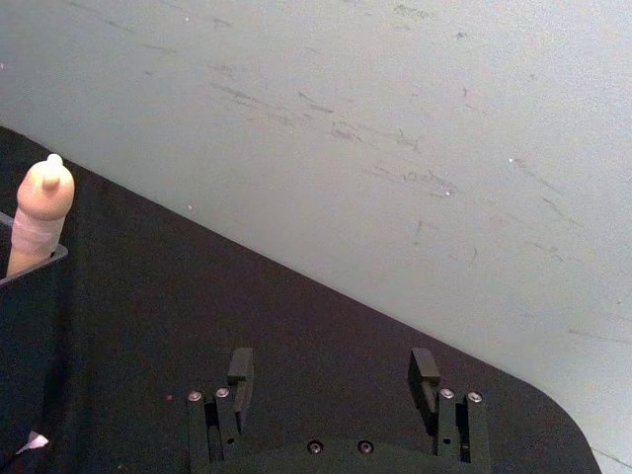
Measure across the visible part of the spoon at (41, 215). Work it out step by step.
Physical size ≈ 4.5 cm
Edge pixels: (34, 266), (51, 155)
Size in the image = sqrt((51 - 34)^2 + (266 - 155)^2) = 112 px
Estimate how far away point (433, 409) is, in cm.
13.6
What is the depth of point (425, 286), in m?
0.422
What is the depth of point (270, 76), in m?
0.389
